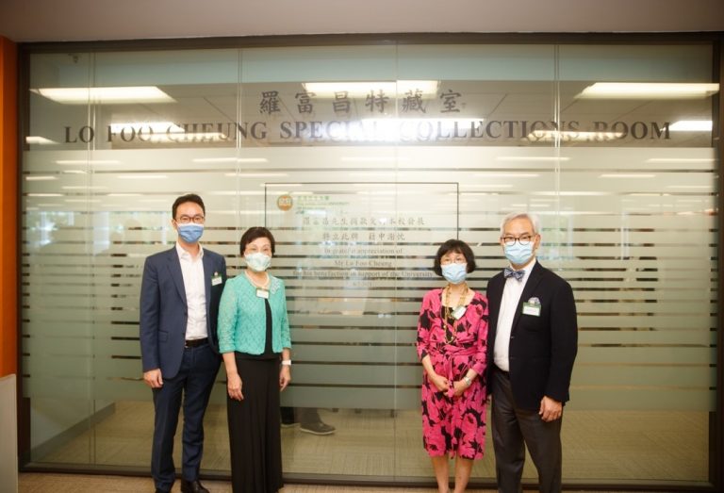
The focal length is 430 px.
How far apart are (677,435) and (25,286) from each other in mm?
5132

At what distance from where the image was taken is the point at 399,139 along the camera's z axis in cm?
324

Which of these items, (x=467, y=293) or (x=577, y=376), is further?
(x=577, y=376)

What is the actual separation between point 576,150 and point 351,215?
174cm

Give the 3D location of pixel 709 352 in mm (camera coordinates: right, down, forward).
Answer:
(2564, 779, 3184)

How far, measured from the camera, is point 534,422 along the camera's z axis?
2377mm

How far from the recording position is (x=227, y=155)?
328 cm

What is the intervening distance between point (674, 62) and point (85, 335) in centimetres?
498

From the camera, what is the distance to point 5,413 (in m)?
1.64

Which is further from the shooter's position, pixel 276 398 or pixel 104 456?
pixel 104 456

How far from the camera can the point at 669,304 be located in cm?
319

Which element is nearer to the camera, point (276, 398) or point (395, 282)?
point (276, 398)

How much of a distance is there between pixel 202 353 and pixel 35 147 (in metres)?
2.23

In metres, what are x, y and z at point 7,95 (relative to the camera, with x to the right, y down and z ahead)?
(-2.72, -1.16, 3.31)

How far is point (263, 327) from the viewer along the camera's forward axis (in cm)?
261

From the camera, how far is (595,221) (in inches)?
125

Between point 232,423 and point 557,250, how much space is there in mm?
2535

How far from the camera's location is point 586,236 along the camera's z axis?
3178mm

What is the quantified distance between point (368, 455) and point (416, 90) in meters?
2.79

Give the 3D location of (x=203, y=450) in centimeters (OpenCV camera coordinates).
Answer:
(-117, 150, 318)

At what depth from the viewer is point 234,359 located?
2604 mm
